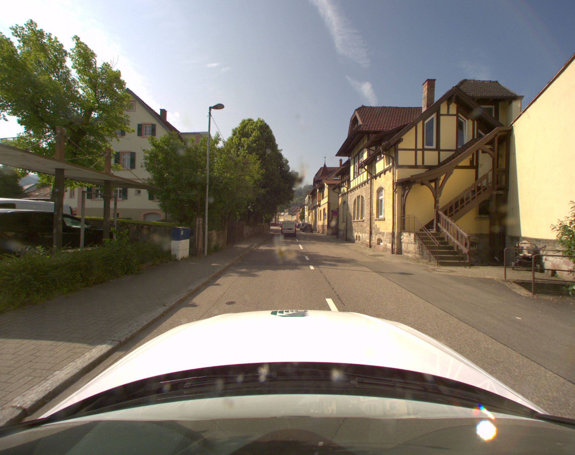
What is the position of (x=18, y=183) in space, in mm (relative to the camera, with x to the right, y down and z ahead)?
(-48308, -7901, 40287)

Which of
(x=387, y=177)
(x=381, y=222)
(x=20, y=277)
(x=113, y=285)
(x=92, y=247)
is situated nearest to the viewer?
(x=20, y=277)

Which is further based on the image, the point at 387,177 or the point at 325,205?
the point at 325,205

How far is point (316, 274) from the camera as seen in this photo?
22.4ft

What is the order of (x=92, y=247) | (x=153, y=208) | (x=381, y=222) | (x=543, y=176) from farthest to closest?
(x=153, y=208) → (x=381, y=222) → (x=543, y=176) → (x=92, y=247)

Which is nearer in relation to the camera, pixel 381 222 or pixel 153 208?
pixel 381 222

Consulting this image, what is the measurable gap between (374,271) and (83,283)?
24.9ft

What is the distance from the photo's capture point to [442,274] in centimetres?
716

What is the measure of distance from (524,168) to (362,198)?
30.8ft

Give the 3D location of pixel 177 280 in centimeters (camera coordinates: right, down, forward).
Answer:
(-274, 128, 564)

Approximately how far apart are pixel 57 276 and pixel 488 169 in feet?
55.5

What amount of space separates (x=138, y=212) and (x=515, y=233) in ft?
92.6

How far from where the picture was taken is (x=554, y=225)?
19.8 ft

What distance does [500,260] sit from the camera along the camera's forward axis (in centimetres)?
1079

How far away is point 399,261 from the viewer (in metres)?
9.55

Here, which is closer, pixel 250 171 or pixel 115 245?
pixel 115 245

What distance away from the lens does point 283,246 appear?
14.7 meters

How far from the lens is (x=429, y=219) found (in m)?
11.9

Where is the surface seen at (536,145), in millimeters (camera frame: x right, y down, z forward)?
(9139, -2981, 8334)

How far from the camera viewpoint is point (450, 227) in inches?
395

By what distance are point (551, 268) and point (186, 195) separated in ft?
41.0

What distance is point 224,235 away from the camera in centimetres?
1271

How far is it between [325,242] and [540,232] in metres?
12.1
